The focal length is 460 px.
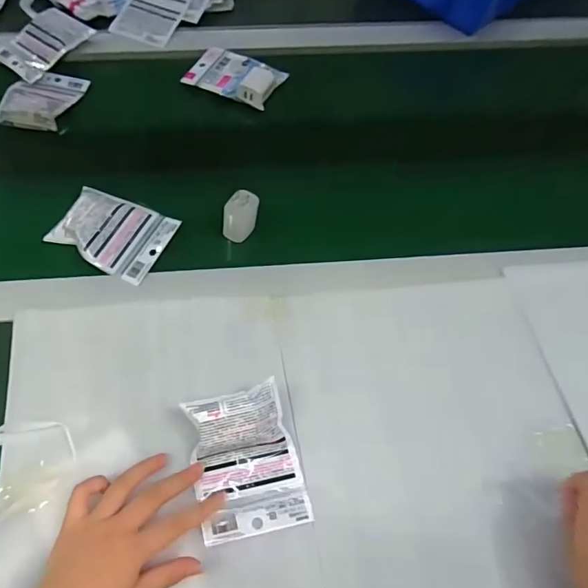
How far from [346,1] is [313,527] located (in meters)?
0.865

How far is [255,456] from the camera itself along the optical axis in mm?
424

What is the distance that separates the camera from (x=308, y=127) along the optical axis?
32.32 inches

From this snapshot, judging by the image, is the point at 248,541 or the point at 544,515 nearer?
the point at 248,541

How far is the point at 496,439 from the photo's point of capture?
471 mm

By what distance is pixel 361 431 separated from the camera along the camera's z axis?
454 mm

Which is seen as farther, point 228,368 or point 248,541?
point 228,368

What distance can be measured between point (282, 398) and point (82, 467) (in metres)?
0.199

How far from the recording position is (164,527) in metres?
0.357

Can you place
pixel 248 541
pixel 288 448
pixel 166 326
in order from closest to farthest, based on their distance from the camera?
pixel 248 541 → pixel 288 448 → pixel 166 326

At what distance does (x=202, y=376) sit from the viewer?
457mm

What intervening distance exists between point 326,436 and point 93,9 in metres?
0.723

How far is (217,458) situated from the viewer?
0.414m

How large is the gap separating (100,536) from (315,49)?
751 mm

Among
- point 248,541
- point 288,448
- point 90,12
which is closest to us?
point 248,541

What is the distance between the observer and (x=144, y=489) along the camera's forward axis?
0.371 meters

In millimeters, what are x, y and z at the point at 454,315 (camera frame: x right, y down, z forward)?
(168, 26, 542)

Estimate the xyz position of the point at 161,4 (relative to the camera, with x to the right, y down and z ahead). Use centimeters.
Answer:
(-21.8, -46.1, 74.3)

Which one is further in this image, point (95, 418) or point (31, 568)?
point (95, 418)

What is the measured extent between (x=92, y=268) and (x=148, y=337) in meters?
0.116

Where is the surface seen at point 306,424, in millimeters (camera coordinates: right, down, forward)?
(9, 128, 450)

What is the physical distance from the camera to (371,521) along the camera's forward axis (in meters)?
0.412

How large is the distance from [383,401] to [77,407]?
11.87 inches
